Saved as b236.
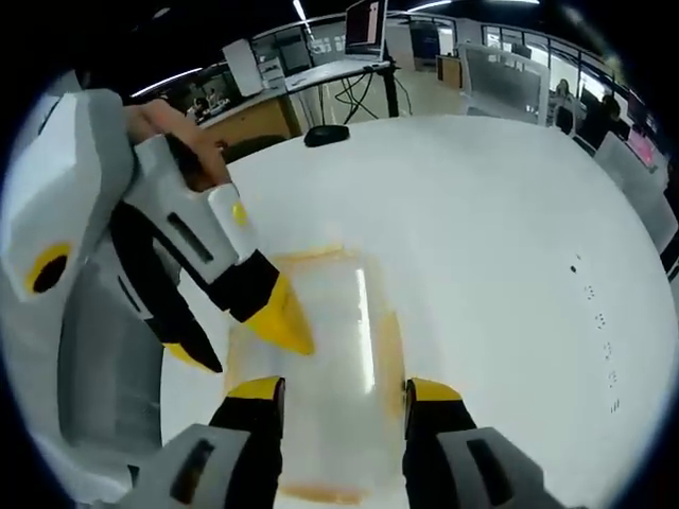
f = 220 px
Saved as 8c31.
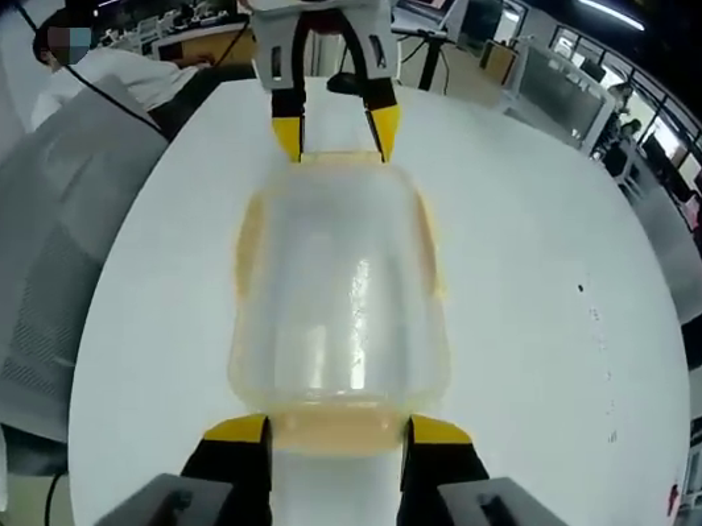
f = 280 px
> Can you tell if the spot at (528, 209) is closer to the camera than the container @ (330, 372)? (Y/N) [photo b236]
N.
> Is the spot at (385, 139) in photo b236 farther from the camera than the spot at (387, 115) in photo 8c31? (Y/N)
Y.
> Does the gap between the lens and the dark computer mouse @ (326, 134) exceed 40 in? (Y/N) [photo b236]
N.
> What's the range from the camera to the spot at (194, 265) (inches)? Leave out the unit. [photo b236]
3.1
